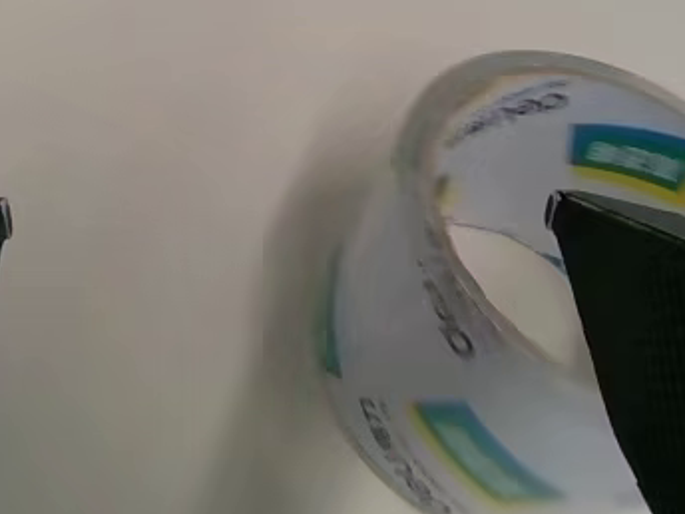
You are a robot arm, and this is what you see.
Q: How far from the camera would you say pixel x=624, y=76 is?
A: roughly 17.4 cm
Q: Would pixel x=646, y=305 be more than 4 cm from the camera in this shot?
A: yes
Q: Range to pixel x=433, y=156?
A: roughly 14.7 cm
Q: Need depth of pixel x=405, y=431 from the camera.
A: roughly 15.5 cm
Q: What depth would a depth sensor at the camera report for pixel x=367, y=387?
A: roughly 16.0 cm
